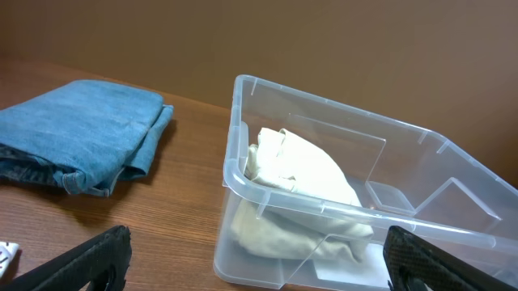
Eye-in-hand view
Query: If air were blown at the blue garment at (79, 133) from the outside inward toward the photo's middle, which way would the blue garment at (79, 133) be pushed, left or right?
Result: right
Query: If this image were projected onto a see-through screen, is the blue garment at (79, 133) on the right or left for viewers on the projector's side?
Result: left
